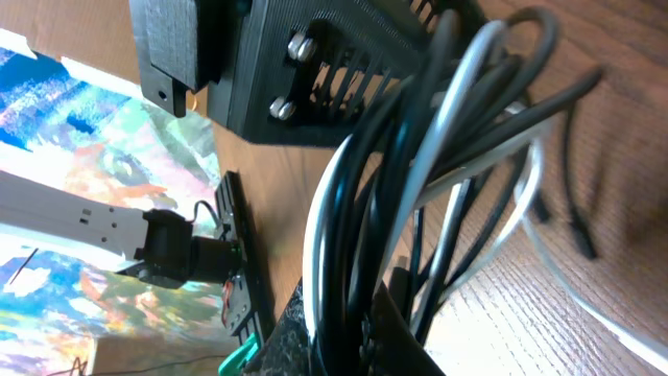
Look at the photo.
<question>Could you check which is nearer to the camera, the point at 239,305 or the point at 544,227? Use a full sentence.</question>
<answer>Looking at the point at 239,305 and the point at 544,227, the camera sits closer to the point at 544,227.</answer>
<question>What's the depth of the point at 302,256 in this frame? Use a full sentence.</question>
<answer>The point at 302,256 appears at a camera distance of 16.1 in.</answer>
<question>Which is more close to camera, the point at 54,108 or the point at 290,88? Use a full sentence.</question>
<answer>Of the point at 54,108 and the point at 290,88, the shallower in depth is the point at 290,88.</answer>
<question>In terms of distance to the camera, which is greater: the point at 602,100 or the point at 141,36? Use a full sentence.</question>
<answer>When the point at 602,100 and the point at 141,36 are compared by camera distance, the farther is the point at 602,100.</answer>
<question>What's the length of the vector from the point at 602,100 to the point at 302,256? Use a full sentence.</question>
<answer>distance from the point at 602,100 to the point at 302,256 is roughly 12.5 in</answer>
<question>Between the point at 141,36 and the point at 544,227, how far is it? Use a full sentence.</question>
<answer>Taking depth into account, the point at 544,227 and the point at 141,36 are 9.2 in apart.</answer>
